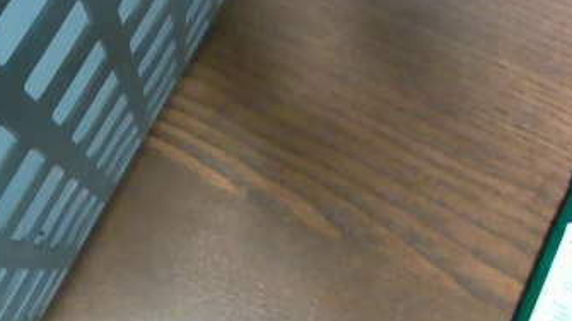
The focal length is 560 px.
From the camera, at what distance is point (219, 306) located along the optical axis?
0.991ft

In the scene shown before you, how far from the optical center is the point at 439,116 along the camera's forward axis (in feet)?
1.11

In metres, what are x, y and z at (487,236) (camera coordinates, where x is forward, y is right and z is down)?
(0.323, 0.112, 0.043)

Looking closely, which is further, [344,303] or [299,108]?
[299,108]

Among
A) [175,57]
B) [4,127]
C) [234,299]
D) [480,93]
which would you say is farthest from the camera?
[480,93]

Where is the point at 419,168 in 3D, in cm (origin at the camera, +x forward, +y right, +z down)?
(33.0, 7.6, 0.5)

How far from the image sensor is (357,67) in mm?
344

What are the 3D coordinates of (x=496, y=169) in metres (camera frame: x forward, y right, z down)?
(0.333, 0.120, 0.006)

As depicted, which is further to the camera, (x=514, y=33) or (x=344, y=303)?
(x=514, y=33)

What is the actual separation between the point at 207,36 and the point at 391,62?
11.3cm

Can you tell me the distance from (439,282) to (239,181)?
0.410 feet

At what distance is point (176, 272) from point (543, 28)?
10.45 inches

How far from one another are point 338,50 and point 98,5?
0.22m

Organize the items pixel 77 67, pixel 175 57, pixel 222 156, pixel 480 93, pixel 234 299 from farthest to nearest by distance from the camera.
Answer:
pixel 480 93
pixel 222 156
pixel 234 299
pixel 175 57
pixel 77 67

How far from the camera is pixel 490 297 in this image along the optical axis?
314 mm

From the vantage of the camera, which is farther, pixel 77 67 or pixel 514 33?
pixel 514 33

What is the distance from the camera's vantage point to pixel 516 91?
1.139ft

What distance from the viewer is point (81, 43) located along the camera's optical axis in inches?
5.78

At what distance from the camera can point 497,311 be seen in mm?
312

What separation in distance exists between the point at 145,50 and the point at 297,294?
6.43 inches

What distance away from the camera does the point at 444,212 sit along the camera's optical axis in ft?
1.06

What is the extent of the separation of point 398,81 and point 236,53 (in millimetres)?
99

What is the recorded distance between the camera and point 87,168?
0.691 feet
